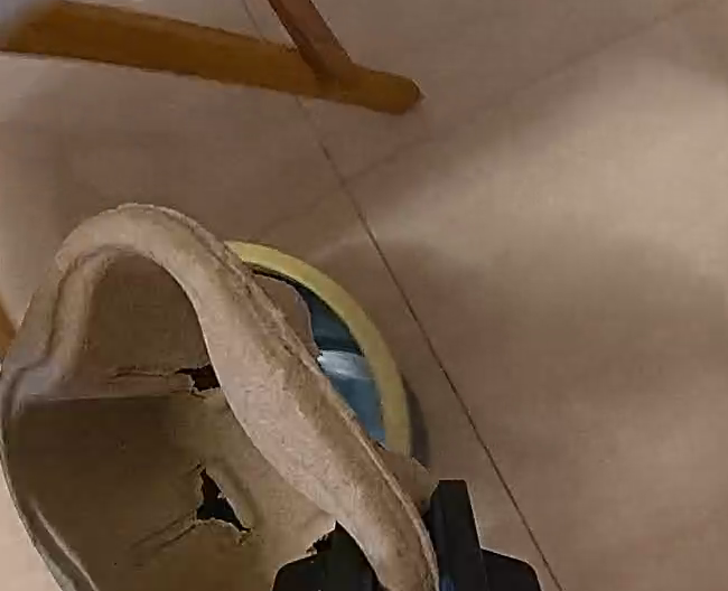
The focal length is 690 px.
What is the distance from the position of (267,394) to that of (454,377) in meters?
0.58

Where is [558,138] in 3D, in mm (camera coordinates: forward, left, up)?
(702, -205, 169)

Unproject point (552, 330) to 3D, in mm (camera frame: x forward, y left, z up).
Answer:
(663, -186, -34)

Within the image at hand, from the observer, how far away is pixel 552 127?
2.315ft

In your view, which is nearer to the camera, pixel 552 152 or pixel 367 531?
pixel 367 531

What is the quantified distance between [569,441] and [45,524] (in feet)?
1.87

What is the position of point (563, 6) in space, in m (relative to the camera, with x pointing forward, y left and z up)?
(0.734, -0.229, 0.341)

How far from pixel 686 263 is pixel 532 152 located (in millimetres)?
198

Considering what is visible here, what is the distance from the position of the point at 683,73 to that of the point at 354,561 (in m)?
0.76

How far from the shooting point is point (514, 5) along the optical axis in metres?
0.74

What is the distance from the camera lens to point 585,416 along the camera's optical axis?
64.0 cm

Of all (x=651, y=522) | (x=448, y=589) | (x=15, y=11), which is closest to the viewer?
(x=448, y=589)

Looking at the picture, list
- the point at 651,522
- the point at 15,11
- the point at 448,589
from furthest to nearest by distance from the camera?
the point at 651,522
the point at 15,11
the point at 448,589

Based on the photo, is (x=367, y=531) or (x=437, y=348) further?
(x=437, y=348)

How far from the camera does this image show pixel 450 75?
735 mm

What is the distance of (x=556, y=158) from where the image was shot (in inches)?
27.50

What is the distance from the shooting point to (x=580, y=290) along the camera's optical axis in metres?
0.67

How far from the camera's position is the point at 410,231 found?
27.76 inches

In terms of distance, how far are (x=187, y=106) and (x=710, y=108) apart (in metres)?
0.60

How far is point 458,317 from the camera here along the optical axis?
0.68 metres

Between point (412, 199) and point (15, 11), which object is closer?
point (15, 11)

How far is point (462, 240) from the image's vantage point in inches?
27.38

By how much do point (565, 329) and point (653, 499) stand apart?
0.19 meters
